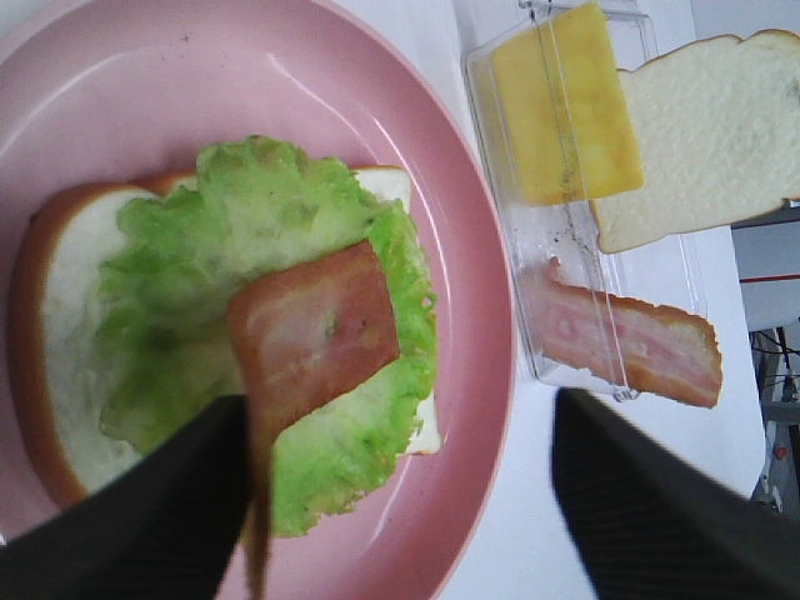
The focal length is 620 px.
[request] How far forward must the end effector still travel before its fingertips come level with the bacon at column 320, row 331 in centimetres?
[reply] 6 cm.
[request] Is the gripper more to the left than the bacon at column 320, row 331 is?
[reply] Nope.
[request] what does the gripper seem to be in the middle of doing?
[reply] it seems to be putting together a sandwich.
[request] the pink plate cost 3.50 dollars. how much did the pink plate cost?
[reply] 3.50 dollars
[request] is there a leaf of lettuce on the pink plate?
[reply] yes, there is
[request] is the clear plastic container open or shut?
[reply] open
